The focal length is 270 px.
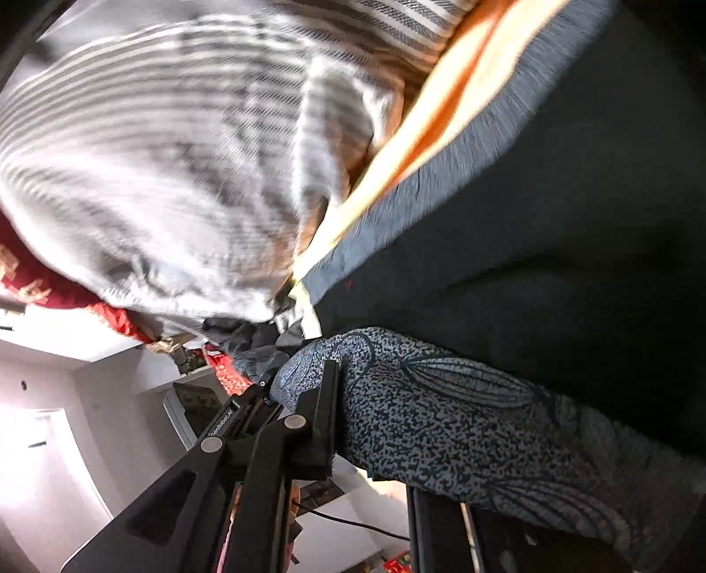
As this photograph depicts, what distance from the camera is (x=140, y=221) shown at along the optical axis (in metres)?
0.24

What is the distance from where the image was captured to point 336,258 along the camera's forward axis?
31.0 centimetres

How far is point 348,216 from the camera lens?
263 mm

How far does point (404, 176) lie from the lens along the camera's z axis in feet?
0.68

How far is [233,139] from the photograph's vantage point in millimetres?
160

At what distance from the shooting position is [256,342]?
769 mm

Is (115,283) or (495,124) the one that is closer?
(495,124)

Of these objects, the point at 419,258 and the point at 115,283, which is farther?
the point at 115,283

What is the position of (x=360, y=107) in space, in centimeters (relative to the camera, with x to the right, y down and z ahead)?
(0.8, -12.8, 15.0)

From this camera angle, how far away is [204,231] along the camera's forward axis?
10.19 inches

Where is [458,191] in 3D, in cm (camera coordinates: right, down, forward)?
(7.6, -7.5, 16.9)

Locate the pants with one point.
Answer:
(441, 419)

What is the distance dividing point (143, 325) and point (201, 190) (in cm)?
89.0

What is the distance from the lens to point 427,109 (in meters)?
0.15

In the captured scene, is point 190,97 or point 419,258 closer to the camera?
point 190,97

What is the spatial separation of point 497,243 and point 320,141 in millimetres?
137

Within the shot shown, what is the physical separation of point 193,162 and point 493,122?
21.9cm

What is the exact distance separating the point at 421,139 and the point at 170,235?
0.29 m
